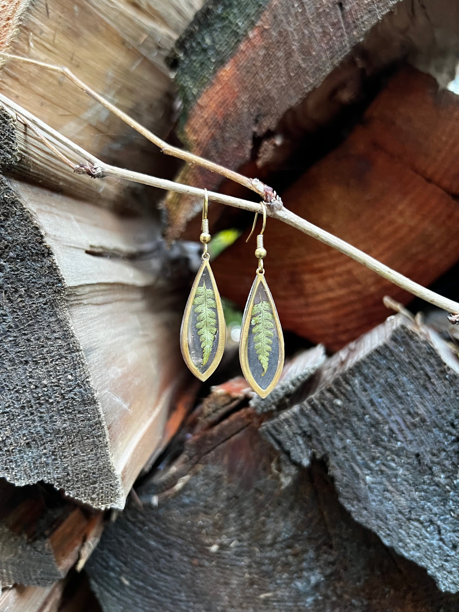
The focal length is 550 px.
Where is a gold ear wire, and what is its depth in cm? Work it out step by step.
Pixel: (205, 226)
Opposite edges: (205, 189), (205, 258)
Size in pixels = 258 - 189 = 69 px
Physical size ≈ 1.9 cm
Distance from the camera = focal length × physical size / size in pixels = 550 × 1.9 / 69 = 15.1 cm
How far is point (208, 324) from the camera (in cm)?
15.9
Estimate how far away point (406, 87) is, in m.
0.183
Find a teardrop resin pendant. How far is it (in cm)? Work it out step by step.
Pixel: (203, 325)
Opposite edges: (202, 380), (204, 256)
Size in pixels = √((204 - 202)² + (380 - 256)²) = 124 px
Physical size ≈ 3.6 cm
Distance from the camera = focal length × physical size / size in pixels = 550 × 3.6 / 124 = 16.0 cm
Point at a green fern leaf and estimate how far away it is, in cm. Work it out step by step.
Pixel: (205, 319)
Opposite edges: (203, 279), (206, 363)
Size in pixels = √((206 - 203)² + (363 - 279)²) = 84 px
Physical size ≈ 2.4 cm
Distance from the camera = focal length × physical size / size in pixels = 550 × 2.4 / 84 = 15.7 cm
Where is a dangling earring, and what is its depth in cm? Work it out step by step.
Pixel: (261, 330)
Opposite edges: (261, 202), (263, 396)
Size in pixels = √((263 - 261)² + (396 - 202)²) = 194 px
Physical size ≈ 5.7 cm
Distance from the camera = focal length × physical size / size in pixels = 550 × 5.7 / 194 = 16.2 cm
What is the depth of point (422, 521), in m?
0.156
